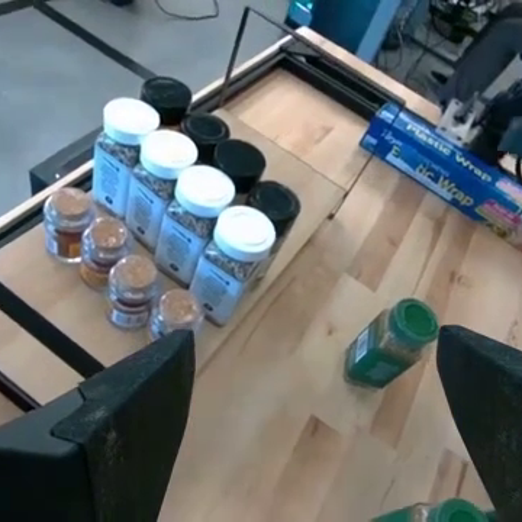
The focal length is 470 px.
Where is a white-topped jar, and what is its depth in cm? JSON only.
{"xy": [131, 118], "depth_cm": 38.4}
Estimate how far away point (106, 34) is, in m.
2.19
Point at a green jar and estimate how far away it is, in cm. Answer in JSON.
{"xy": [386, 348], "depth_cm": 42.0}
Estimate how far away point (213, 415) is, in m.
0.42
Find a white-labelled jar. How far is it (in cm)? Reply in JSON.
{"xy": [167, 150], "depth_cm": 37.4}
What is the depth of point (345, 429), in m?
0.45
